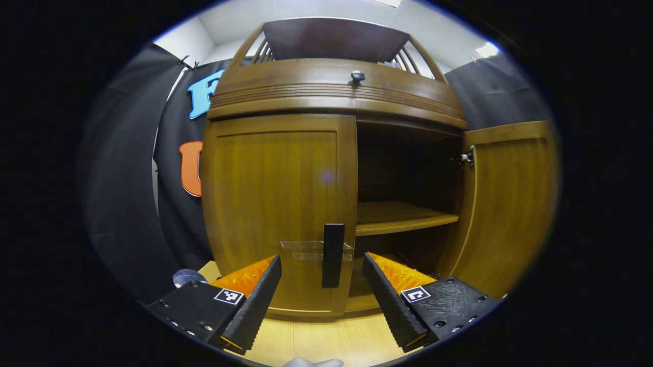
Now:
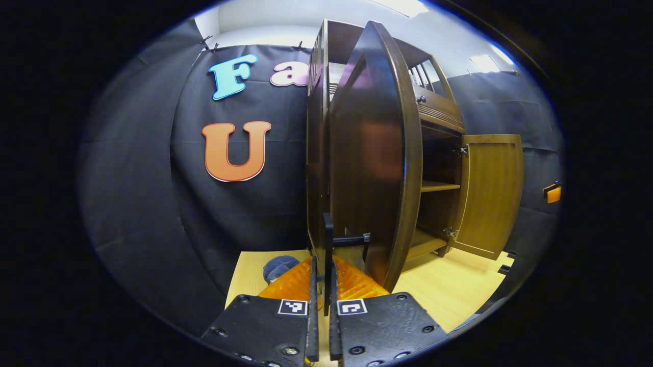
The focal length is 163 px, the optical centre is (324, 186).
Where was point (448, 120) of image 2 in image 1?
[426, 106]
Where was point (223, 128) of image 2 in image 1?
[195, 146]
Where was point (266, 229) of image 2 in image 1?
hidden
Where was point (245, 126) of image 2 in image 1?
hidden
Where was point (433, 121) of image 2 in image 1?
[386, 109]
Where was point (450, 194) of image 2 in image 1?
[446, 232]
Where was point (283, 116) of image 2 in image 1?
hidden
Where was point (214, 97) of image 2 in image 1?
[190, 116]
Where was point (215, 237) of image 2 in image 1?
[192, 245]
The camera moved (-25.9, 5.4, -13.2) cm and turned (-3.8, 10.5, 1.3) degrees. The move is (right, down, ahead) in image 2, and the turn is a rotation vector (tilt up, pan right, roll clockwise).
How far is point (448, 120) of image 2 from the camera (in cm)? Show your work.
In image 1: (426, 106)
Lens distortion: too large to triangulate
Estimated depth ≈ 37.8 cm
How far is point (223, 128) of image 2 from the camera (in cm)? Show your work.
In image 1: (195, 146)
Lens distortion: too large to triangulate
Estimated depth ≈ 56.1 cm
